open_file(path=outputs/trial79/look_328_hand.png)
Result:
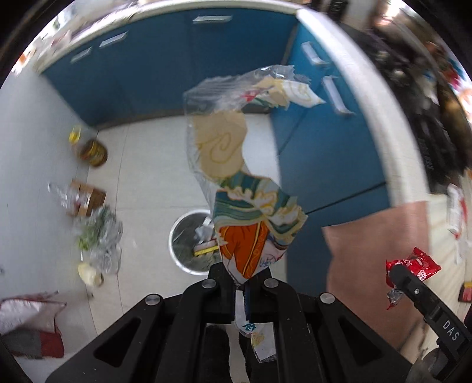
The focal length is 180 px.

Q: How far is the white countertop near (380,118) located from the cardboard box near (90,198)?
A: About 1196 millimeters.
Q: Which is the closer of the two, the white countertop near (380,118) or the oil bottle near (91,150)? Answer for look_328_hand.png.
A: That would be the white countertop.
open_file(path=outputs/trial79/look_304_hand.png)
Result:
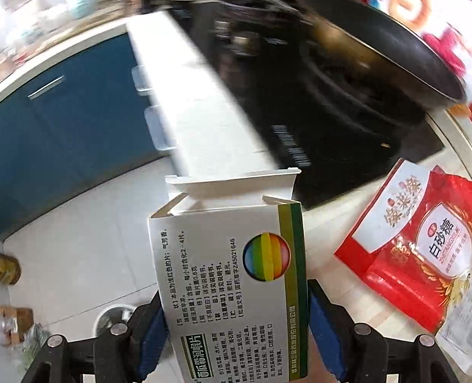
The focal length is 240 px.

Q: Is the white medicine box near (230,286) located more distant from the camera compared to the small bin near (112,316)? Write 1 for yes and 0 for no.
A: 0
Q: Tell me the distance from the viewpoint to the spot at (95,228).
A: Depth: 1008 millimeters.
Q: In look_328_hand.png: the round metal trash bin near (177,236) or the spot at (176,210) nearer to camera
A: The round metal trash bin near (177,236) is nearer.
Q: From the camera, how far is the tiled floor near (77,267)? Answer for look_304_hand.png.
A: Approximately 903 millimeters.
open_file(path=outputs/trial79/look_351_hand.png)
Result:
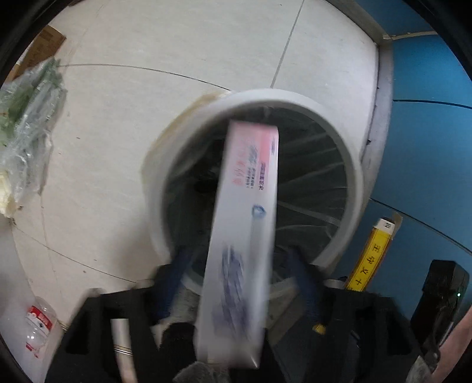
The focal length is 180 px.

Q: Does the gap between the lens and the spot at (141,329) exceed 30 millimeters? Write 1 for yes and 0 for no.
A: 1
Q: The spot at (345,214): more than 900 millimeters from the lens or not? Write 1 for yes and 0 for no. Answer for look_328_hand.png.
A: 0
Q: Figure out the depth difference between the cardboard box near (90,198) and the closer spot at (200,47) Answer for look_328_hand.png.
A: Roughly 201 millimeters.
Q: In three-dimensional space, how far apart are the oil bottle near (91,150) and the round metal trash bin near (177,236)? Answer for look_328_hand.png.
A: approx 758 millimeters
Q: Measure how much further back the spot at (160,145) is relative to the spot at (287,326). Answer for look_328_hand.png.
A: Around 930 millimeters deeper.
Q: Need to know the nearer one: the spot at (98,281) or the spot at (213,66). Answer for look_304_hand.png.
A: That's the spot at (213,66).
